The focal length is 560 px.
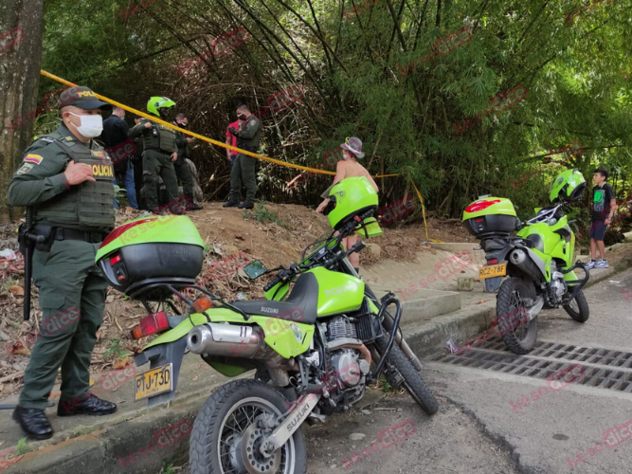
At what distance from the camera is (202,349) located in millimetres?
2153

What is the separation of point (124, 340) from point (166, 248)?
1958mm

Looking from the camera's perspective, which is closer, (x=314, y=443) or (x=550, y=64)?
(x=314, y=443)

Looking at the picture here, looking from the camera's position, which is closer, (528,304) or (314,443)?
(314,443)

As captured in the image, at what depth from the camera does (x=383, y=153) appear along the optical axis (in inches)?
331

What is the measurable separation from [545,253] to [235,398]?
377 centimetres

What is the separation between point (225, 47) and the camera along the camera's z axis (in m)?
8.67

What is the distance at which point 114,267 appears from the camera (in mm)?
2193

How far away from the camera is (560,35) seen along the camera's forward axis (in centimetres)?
723

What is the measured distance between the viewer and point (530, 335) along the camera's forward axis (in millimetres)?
4764

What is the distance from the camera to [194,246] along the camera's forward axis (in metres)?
2.32

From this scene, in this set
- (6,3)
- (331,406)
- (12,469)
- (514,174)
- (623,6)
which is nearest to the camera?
(12,469)

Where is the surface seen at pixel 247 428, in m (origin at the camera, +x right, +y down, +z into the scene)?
(-0.28, 0.79, 2.30)

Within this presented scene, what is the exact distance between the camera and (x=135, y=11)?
7968mm

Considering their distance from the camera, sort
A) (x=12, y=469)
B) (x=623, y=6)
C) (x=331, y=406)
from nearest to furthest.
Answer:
(x=12, y=469), (x=331, y=406), (x=623, y=6)

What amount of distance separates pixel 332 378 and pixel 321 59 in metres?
7.03

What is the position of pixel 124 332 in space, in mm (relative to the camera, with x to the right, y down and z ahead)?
(-1365, 679, 3972)

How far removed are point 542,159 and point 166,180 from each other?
20.3ft

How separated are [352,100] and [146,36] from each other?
331 cm

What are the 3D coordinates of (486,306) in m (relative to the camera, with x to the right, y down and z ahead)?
(1.71, 0.70, 5.63)

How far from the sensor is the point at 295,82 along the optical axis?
895 cm

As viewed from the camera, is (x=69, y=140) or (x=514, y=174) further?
(x=514, y=174)

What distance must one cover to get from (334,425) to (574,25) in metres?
6.49
